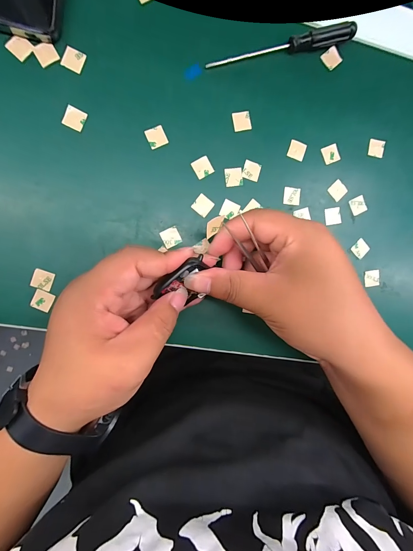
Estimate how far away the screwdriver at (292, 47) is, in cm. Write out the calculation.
Edge pixels: (205, 65), (356, 30)
Actual size parallel to the image plane ≈ 13.1 cm
Size in pixels = √((356 − 205)² + (65 − 30)²) = 155 px
Focal length ≈ 270 px
Depth = focal length × actual size / size in pixels = 270 × 13.1 / 155 = 22.8 cm
